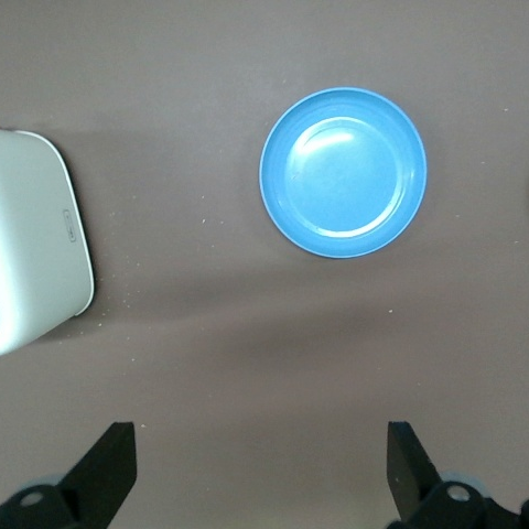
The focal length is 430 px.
Query: Which side of the image is free of the toaster at (13, 272), right or left?
Result: right
Query: Which side of centre, left or right, is the only one the part of the blue plate at (344, 157) is absent from?
Result: left
